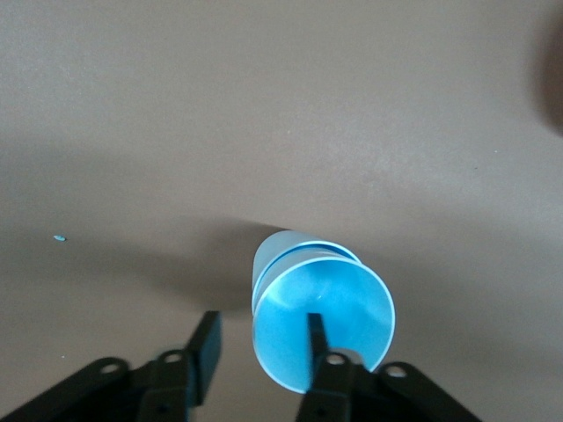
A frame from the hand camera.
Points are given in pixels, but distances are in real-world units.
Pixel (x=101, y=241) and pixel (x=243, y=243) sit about eleven centimetres from each other.
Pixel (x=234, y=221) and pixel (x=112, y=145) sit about eleven centimetres from each other.
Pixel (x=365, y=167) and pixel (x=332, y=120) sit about five centimetres from each other.
